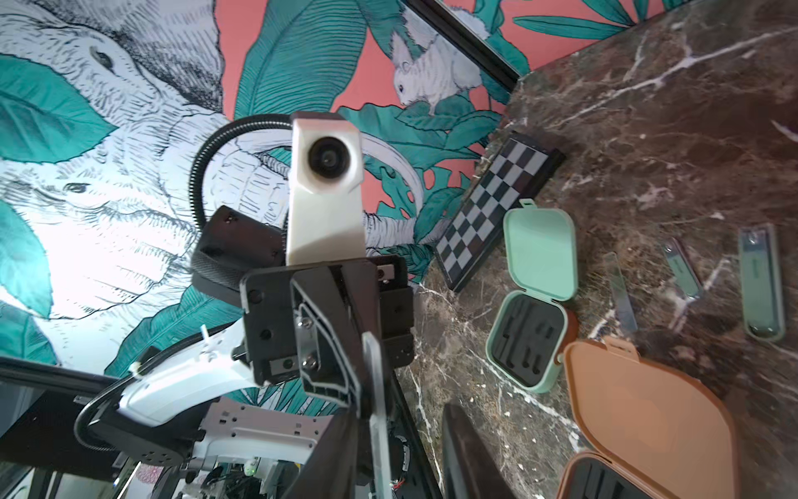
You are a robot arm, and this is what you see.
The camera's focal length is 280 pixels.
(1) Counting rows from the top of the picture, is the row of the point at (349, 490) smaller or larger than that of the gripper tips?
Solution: Larger
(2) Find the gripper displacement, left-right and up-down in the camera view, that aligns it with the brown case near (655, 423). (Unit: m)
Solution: 0.192m right, 0.108m down
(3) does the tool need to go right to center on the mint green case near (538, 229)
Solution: Yes
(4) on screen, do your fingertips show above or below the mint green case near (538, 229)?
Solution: Below
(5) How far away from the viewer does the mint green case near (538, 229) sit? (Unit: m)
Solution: Around 0.348m
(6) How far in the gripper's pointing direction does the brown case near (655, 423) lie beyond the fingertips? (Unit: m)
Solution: Around 0.073m
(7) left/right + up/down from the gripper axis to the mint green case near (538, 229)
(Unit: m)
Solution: 0.176m right, 0.040m down
